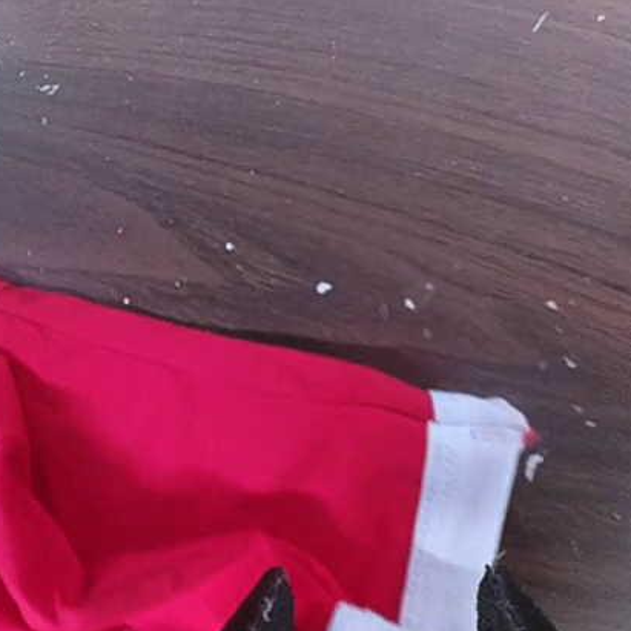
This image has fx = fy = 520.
Right now, the underwear is 78mm from the gripper tips.
